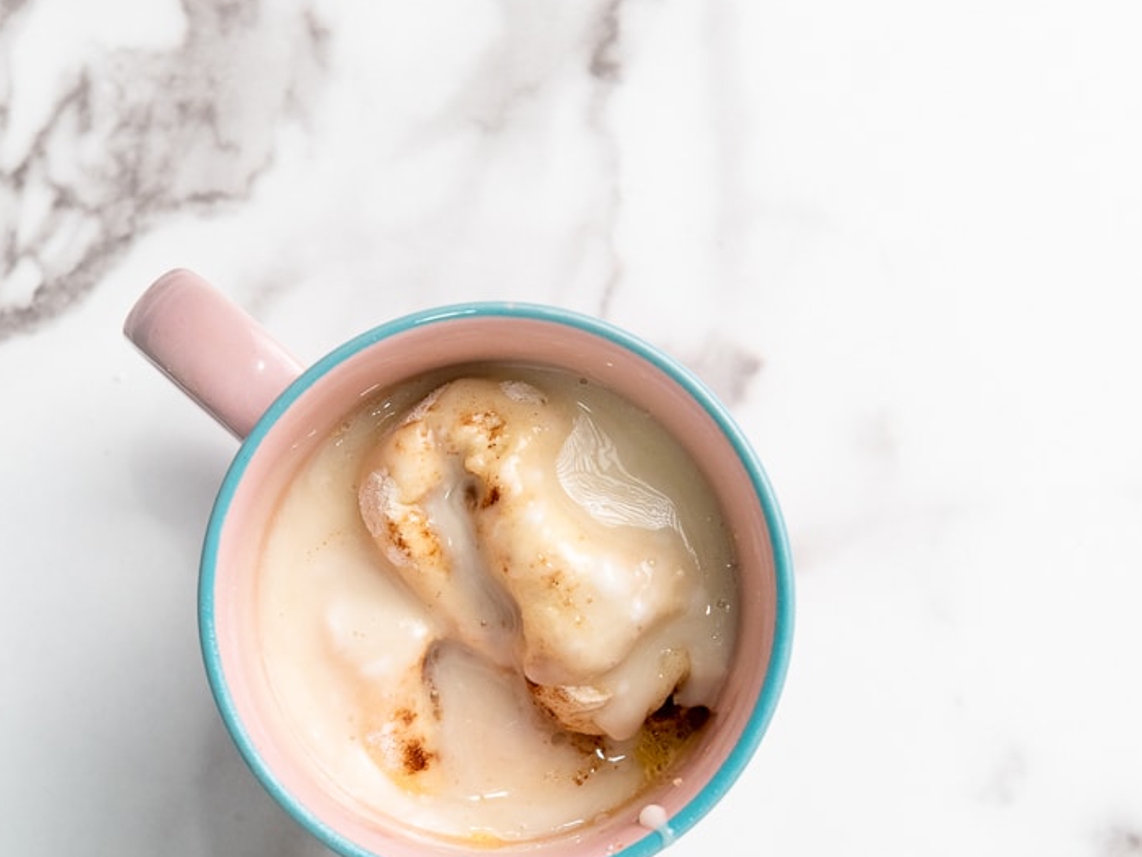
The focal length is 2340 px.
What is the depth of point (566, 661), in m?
0.362
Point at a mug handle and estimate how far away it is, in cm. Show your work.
Position in the image: (209, 350)
Edge pixels: (144, 293), (271, 402)
Apparent size = sqrt((271 - 144)**2 + (402 - 293)**2) = 167 px
Physical size ~ 2.6 cm
Distance from the camera = focal length * physical size / apparent size = 2340 * 2.6 / 167 = 36.4 cm
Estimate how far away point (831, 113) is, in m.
0.412
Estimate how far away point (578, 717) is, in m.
0.371
